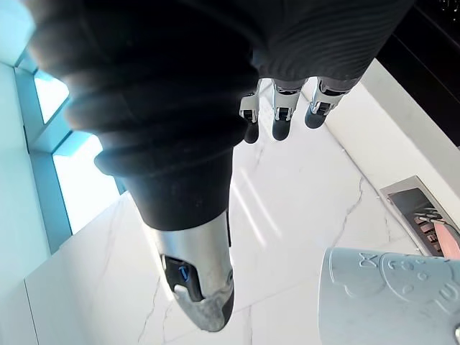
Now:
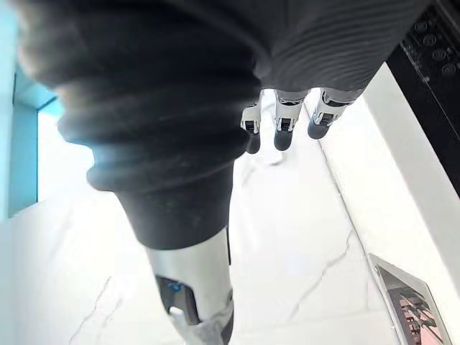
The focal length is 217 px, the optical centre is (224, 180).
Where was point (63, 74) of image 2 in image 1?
on the gripper
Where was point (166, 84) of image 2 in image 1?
on the gripper
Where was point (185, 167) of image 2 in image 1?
on the gripper
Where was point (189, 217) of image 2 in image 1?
on the gripper
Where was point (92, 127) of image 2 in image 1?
on the gripper
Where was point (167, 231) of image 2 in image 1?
on the gripper
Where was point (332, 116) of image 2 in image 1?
moved
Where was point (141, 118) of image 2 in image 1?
on the gripper
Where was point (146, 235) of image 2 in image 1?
on the gripper
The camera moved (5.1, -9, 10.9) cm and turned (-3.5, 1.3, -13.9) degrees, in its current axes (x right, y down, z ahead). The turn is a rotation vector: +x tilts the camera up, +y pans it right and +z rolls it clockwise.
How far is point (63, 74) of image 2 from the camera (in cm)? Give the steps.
Same point in image 1: it moves with the camera, so can't triangulate
Estimated depth ~ 5.0 cm
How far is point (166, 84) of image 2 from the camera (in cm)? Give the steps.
Same point in image 1: it moves with the camera, so can't triangulate
Estimated depth ~ 5.1 cm
